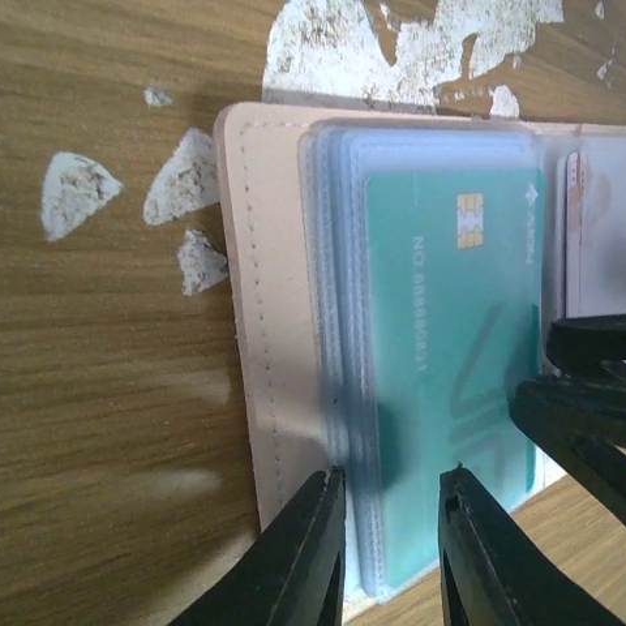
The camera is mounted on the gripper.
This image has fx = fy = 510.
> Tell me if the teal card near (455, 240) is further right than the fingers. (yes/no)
yes
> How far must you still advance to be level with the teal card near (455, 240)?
approx. 2.8 cm
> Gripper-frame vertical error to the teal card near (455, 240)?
up 4.2 cm
